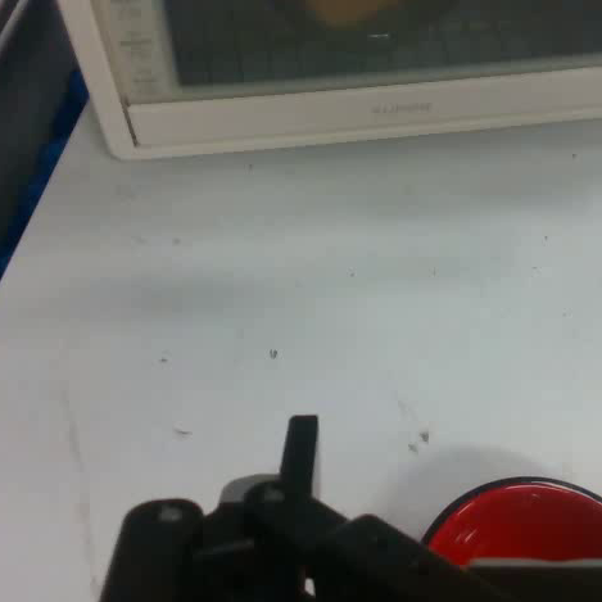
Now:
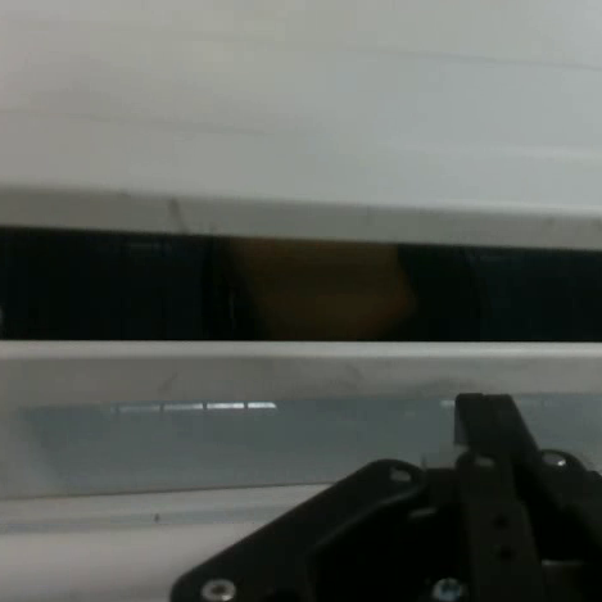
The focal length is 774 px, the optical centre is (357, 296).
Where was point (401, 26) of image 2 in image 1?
out of view
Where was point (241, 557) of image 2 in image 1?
on the gripper
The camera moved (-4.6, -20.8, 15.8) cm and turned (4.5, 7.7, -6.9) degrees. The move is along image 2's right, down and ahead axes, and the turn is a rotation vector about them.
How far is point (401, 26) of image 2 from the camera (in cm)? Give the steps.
Match in image 1: out of view, so can't triangulate
Estimated depth ≈ 22.3 cm
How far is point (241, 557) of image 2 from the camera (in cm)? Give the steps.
Match in image 1: it moves with the camera, so can't triangulate
Estimated depth ≈ 10.8 cm
